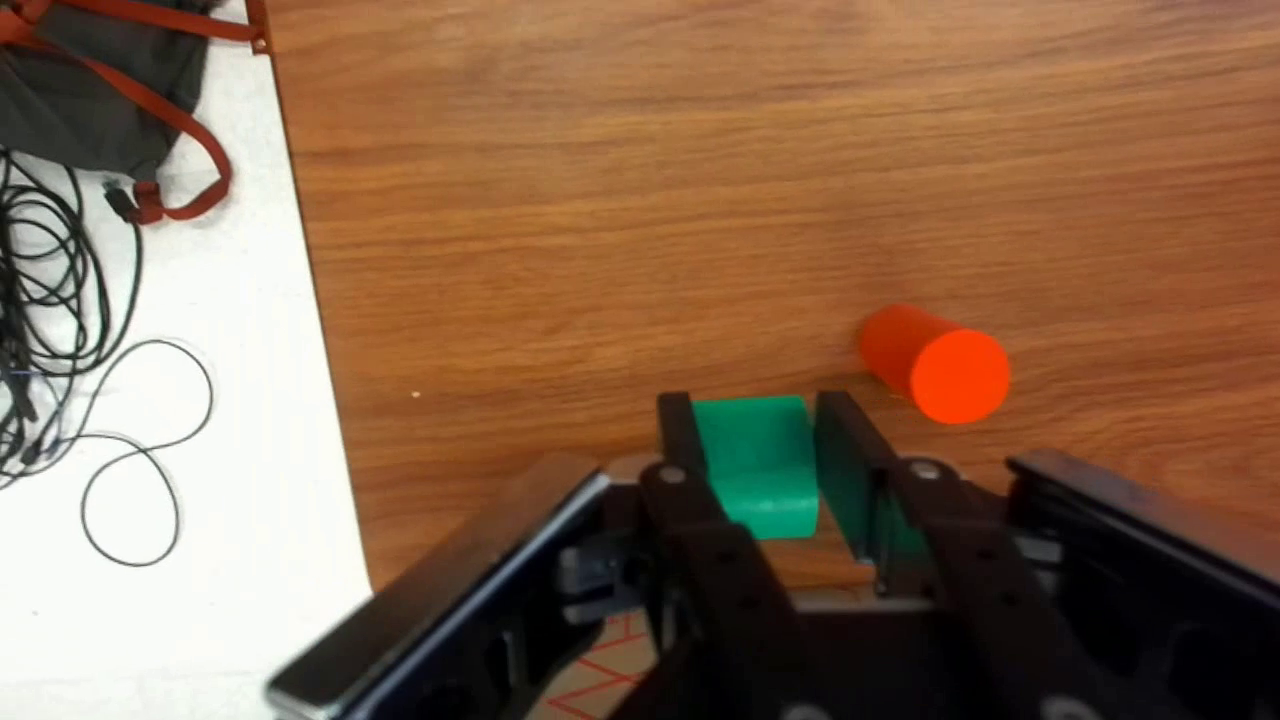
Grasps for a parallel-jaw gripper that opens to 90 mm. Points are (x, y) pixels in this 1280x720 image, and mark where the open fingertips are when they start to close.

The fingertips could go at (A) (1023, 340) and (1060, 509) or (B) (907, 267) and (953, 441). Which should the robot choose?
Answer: B

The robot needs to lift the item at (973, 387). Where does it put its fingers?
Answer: [[884, 421], [970, 291]]

